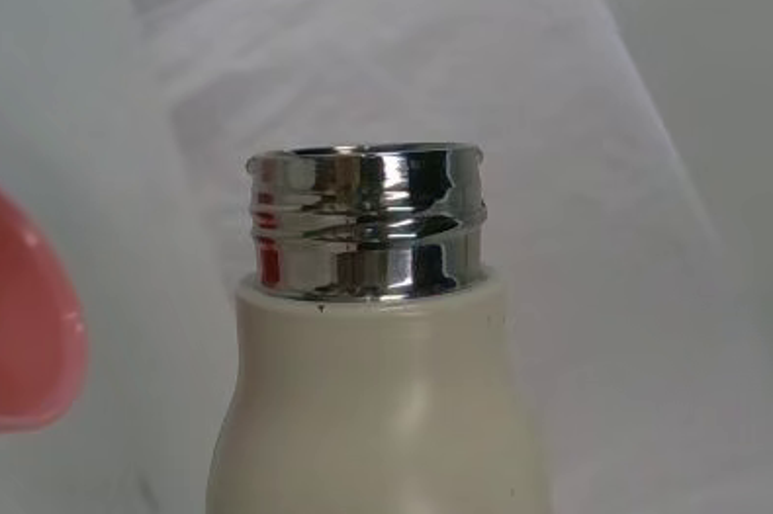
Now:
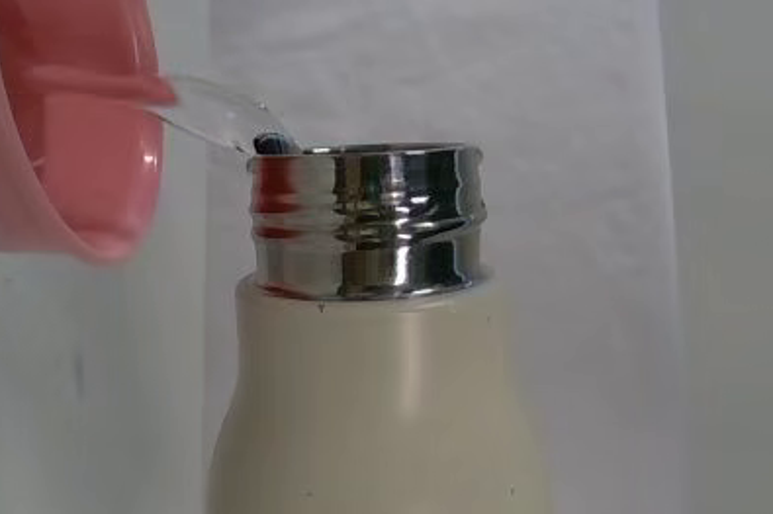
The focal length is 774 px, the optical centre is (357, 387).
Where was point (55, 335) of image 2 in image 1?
[100, 473]
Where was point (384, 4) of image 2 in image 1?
[325, 64]
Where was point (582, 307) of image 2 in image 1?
[602, 262]
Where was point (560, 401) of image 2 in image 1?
[614, 357]
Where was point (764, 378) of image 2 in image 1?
out of view
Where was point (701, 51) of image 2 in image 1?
out of view
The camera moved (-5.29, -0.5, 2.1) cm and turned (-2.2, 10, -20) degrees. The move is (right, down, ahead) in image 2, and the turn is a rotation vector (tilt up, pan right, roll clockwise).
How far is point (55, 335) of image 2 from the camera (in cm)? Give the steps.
Same point in image 1: (100, 473)
Lens distortion: small
Corrected for the turn = (100, 473) rotated by (2.2, -10, 20) degrees = (-68, 324)
Disparity in x = -68 - 55 = -123 px
Pixels from centre = -68 - 357 = -425 px
Depth = (focal length * move right - pixels from centre * move ahead) / disparity = (774 * (-5.29) - (-425) * 2.1) / (-123) = (-4094.46 - (-892.5)) / (-123) = -3201.96 / (-123) = 26.0 cm
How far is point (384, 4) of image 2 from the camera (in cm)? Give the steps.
Same point in image 1: (325, 64)
Lens distortion: small
Corrected for the turn = (325, 64) rotated by (2.2, -10, 20) degrees = (311, 11)
Disparity in x = 311 - 384 = -73 px
Pixels from centre = 311 - 357 = -46 px
Depth = (focal length * move right - pixels from centre * move ahead) / disparity = (774 * (-5.29) - (-46) * 2.1) / (-73) = (-4094.46 - (-96.6)) / (-73) = -3997.86 / (-73) = 54.8 cm
